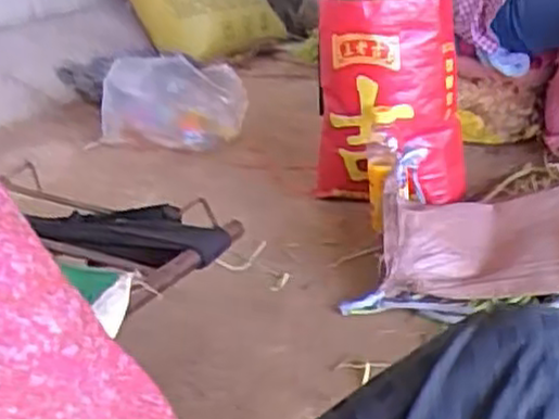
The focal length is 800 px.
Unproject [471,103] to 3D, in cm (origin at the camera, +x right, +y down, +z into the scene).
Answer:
(43.4, -23.9, 176.6)

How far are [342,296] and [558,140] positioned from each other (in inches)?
26.36

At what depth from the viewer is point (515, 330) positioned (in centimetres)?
39.4

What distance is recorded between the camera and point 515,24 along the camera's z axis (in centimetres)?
153.7

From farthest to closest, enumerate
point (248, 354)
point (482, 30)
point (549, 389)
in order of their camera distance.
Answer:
1. point (482, 30)
2. point (248, 354)
3. point (549, 389)

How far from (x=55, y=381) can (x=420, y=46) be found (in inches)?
50.05

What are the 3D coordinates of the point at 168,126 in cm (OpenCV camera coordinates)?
(-25.6, -19.8, 198.1)

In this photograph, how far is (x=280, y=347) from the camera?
1117 mm

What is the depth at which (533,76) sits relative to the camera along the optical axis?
1683mm

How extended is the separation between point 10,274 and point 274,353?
0.942m

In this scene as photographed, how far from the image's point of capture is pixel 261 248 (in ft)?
4.561

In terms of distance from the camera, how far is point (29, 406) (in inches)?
7.45

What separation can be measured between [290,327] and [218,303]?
139 millimetres

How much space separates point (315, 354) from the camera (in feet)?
3.577

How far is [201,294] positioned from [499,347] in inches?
36.66

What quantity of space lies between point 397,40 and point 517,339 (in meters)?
1.031

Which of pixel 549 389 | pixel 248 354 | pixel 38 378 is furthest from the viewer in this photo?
pixel 248 354

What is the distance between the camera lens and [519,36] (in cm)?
156.9

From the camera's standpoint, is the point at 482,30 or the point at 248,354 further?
the point at 482,30

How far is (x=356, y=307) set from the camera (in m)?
1.189

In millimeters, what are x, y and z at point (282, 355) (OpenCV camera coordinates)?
(7, 199, 1103)
